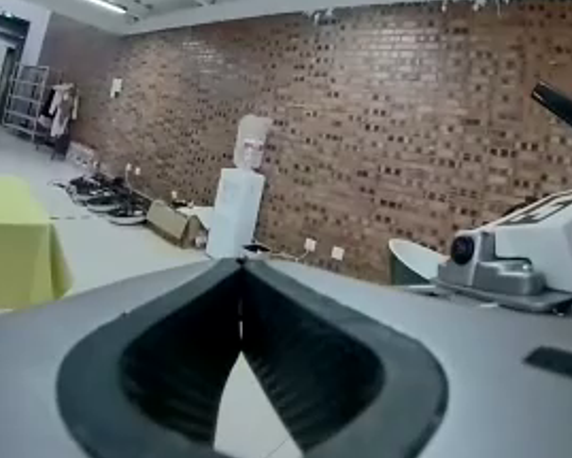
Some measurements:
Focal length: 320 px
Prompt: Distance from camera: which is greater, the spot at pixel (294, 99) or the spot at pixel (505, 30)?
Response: The spot at pixel (294, 99)

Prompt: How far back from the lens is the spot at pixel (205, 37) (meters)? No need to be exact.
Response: 3.3m

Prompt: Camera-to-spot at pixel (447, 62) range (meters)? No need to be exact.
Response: 2.1m

